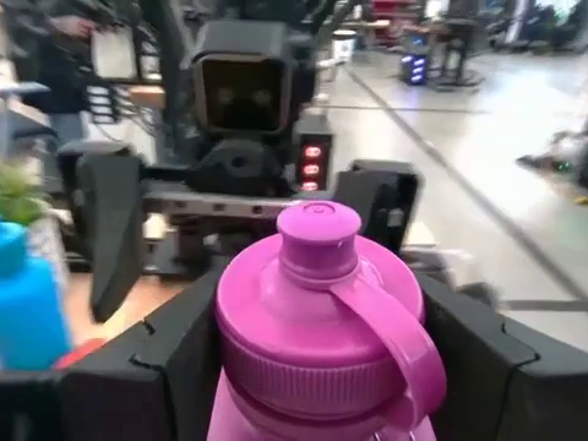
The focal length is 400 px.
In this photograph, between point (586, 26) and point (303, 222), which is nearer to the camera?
point (303, 222)

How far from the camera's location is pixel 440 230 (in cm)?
241.8

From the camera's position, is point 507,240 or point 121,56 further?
point 507,240

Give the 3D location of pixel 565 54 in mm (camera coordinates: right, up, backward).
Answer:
(3902, 2389, -5811)

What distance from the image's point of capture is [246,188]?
20.8cm

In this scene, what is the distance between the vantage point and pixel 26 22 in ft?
5.118

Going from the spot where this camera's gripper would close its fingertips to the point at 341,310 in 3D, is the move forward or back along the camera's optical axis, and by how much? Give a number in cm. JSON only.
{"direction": "back", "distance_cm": 2.7}

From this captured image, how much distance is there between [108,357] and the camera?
0.060m

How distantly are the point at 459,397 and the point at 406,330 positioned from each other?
0.051ft

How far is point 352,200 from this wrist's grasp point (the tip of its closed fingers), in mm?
107

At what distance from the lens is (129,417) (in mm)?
48

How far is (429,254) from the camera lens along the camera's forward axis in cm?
62.0

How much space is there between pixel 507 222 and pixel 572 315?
85.3 centimetres

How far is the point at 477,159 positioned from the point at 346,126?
135.6cm

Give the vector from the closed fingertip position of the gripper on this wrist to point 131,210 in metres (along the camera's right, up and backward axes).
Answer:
(-0.084, 0.023, -0.078)

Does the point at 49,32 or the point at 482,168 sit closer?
the point at 49,32

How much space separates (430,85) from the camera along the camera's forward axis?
5905 mm

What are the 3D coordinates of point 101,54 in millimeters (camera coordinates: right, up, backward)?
(-912, 784, -1822)

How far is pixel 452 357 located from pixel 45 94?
2.044 meters

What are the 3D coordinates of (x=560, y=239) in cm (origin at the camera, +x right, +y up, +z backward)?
(156.6, -11.2, -238.7)

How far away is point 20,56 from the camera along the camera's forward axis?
159.8 centimetres

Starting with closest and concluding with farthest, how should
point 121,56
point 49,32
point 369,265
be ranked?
point 369,265 → point 49,32 → point 121,56

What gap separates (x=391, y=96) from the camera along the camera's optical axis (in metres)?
5.384

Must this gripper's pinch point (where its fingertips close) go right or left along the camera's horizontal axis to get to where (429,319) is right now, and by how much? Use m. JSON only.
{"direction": "right", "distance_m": 0.023}

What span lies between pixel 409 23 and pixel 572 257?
5.109 m

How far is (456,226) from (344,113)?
2.577 meters

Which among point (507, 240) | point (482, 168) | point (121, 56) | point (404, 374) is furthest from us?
point (482, 168)
